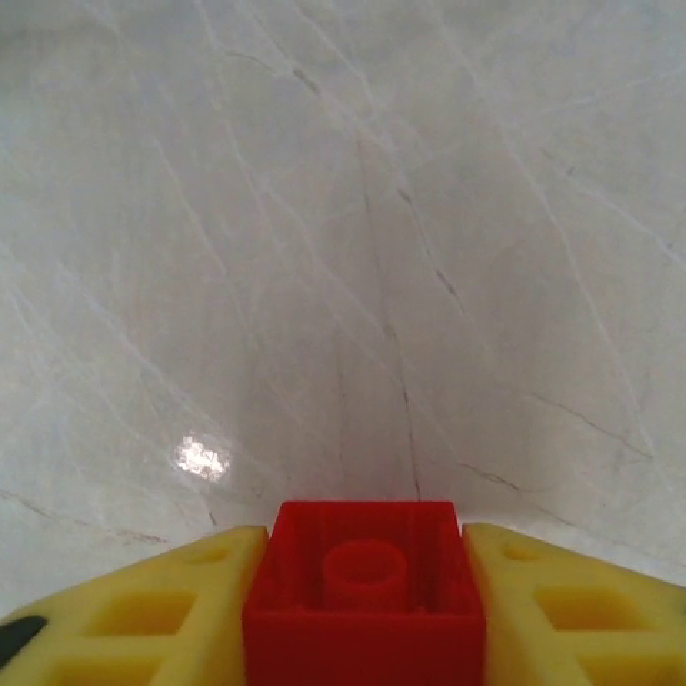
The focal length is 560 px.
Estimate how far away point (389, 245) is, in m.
0.093
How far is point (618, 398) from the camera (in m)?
0.095
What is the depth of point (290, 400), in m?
0.100
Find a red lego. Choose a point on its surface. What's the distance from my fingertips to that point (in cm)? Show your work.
Where the fingertips would meet: pixel (362, 557), depth ~ 9.3 cm
Red lego: pixel (366, 615), depth ~ 7.0 cm
Forward = object depth - fingertip depth = 7.0 - 9.3 = -2.3 cm
Right of the fingertips ~ 0.0 cm
Down from the fingertips ~ -0.1 cm
Total distance = sqrt(forward**2 + right**2 + down**2) = sqrt((-2.3)**2 + 0.0**2 + (-0.1)**2) = 2.3 cm
